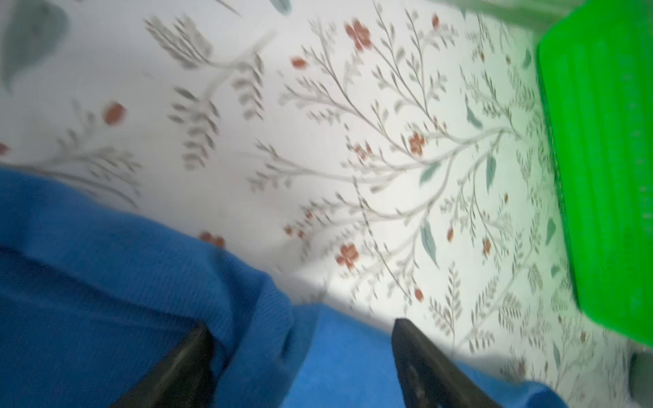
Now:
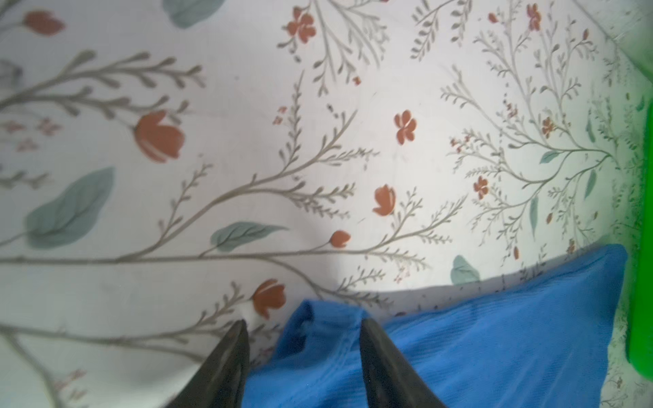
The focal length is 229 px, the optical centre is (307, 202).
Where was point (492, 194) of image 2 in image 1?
[366, 254]
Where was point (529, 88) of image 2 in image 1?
[378, 115]
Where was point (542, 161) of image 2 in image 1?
[422, 182]
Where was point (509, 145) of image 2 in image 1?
[371, 189]
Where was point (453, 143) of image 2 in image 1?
[290, 231]
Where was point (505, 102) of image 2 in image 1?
[350, 146]
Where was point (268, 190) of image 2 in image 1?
out of view
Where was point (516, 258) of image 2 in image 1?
[421, 300]
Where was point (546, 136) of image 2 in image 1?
[418, 153]
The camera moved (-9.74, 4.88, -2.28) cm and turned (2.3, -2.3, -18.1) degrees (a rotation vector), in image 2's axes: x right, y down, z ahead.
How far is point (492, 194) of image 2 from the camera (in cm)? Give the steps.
In image 1: (366, 254)
Lens distortion: small
Corrected for the turn = (366, 254) rotated by (-2.3, 2.3, 18.1) degrees = (355, 282)
Disparity in x = 355 − 492 = -137 px
Pixels from centre = 355 − 307 = 48 px
Depth = (focal length × move right − pixels from centre × move ahead) ÷ disparity = (229 × (-9.74) − 48 × (-2.28)) ÷ (-137) = (-2230.46 − (-109.44)) ÷ (-137) = -2121.02 ÷ (-137) = 15.5 cm
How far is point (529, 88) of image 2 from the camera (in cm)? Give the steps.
In image 1: (378, 115)
Lens distortion: small, but non-square pixels can throw off triangulation
Estimated depth ≈ 16.4 cm
